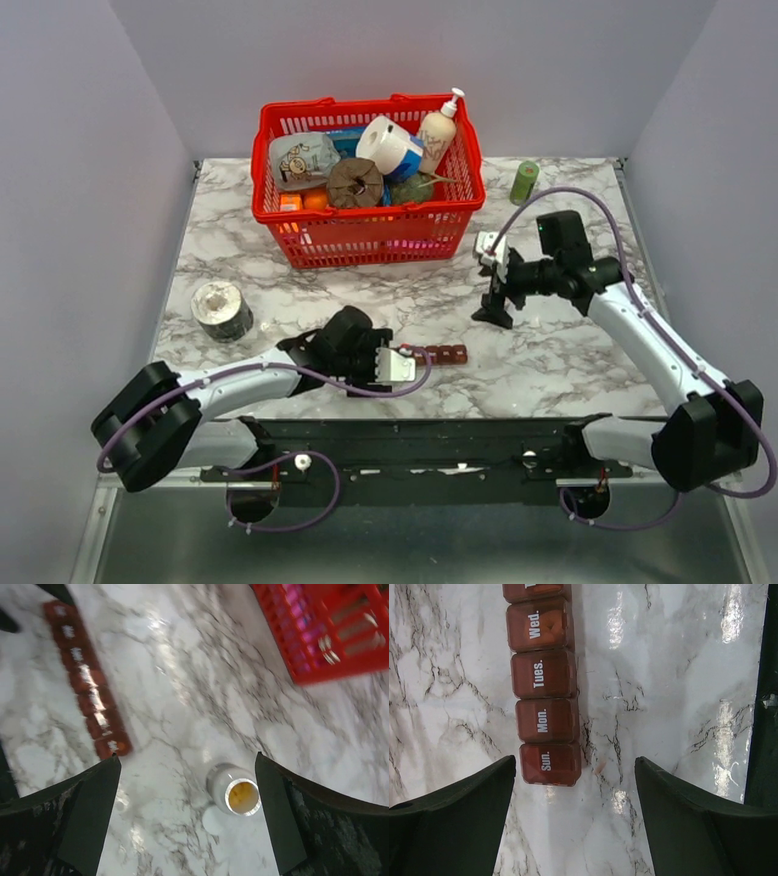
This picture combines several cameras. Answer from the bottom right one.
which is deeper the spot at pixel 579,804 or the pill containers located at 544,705 The spot at pixel 579,804.
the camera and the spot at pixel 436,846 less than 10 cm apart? Yes.
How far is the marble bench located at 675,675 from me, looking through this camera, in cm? 14.4 cm.
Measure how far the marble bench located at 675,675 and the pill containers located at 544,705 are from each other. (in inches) 3.2 in.
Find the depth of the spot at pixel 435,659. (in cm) 19.5 cm.
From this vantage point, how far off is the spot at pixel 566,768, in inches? 5.9 in.
